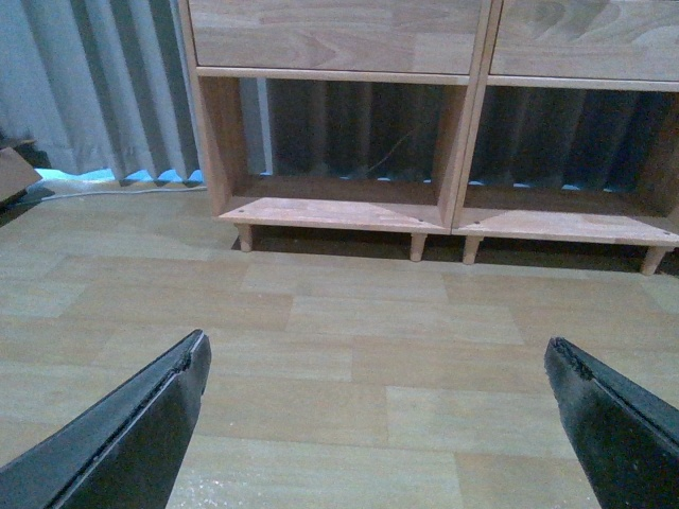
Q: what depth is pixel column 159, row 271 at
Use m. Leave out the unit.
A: 1.037
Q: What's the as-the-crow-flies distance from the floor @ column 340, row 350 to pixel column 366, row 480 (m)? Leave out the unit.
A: 0.266
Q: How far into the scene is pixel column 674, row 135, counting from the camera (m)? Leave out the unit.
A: 1.070
